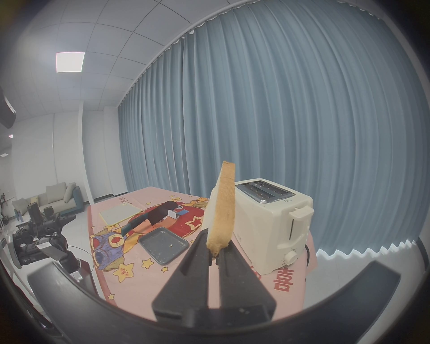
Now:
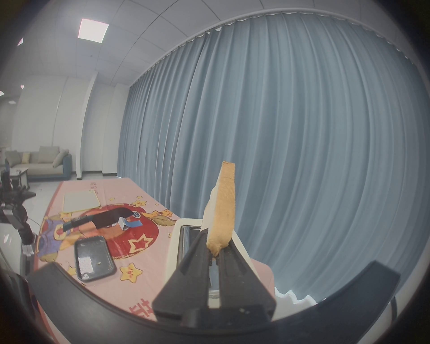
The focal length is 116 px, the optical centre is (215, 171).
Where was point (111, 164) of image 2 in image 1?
[120, 184]
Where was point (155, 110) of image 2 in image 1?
[153, 122]
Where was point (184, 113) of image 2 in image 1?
[184, 117]
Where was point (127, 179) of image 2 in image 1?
[150, 187]
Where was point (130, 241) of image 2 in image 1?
[187, 223]
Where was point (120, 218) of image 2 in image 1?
[169, 210]
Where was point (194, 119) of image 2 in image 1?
[194, 120]
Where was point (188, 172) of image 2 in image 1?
[201, 168]
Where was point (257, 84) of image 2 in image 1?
[243, 76]
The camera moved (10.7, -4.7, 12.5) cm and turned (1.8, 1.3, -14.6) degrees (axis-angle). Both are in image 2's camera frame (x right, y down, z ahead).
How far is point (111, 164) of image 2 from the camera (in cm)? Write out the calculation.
Match in image 1: (120, 184)
Lens distortion: too large to triangulate
Depth: about 281.9 cm
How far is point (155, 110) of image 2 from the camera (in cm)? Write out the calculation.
Match in image 1: (153, 122)
Lens distortion: too large to triangulate
Depth: about 154.7 cm
